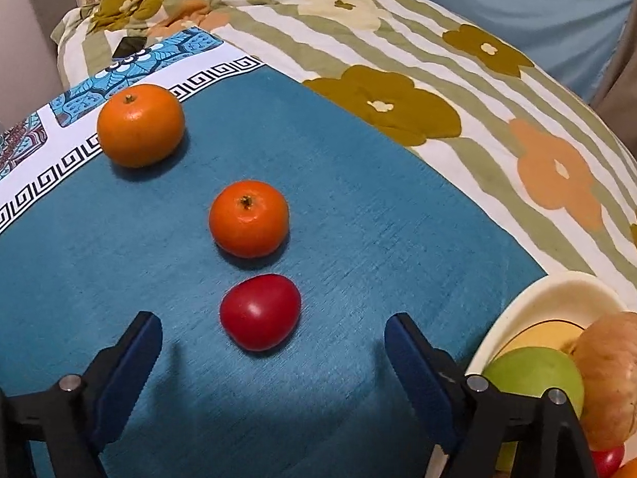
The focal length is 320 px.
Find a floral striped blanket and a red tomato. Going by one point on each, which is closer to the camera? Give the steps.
Floral striped blanket: at (441, 86), depth: about 53.3 cm
Red tomato: at (260, 309), depth: about 12.1 cm
Compare the depths: 12.1 < 53.3
Answer: red tomato
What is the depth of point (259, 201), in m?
0.14
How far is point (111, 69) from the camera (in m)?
0.27
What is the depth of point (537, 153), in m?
0.45
